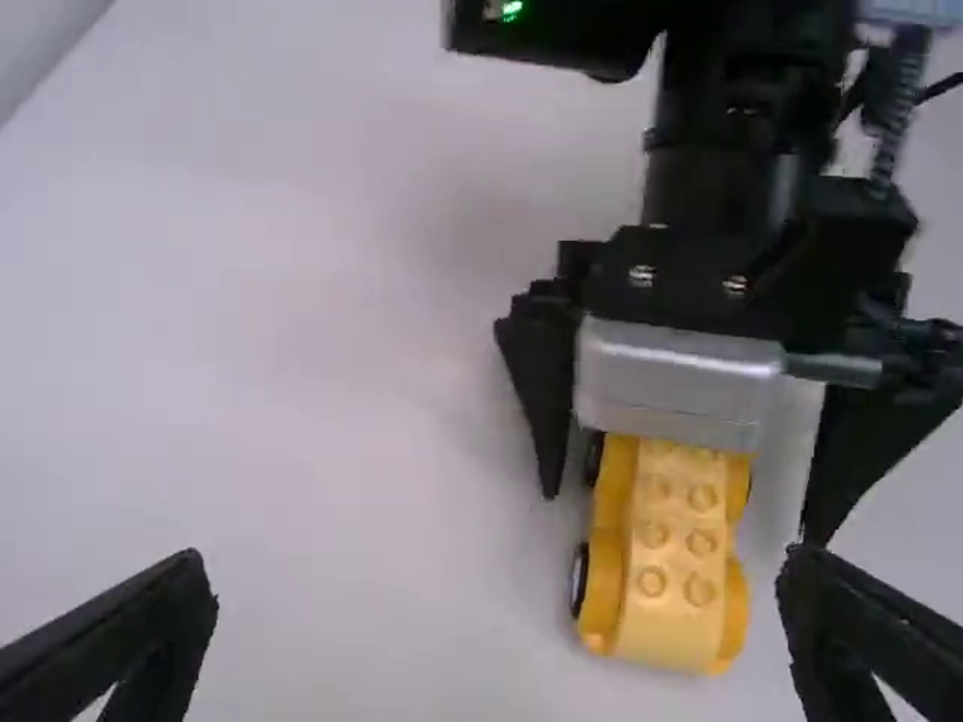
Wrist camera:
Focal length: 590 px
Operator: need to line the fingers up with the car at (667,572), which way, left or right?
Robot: right
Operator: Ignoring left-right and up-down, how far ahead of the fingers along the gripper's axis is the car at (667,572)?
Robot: about 7.4 centimeters
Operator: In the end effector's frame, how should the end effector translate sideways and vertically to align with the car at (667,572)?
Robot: 5.7 centimeters right and 7.4 centimeters down
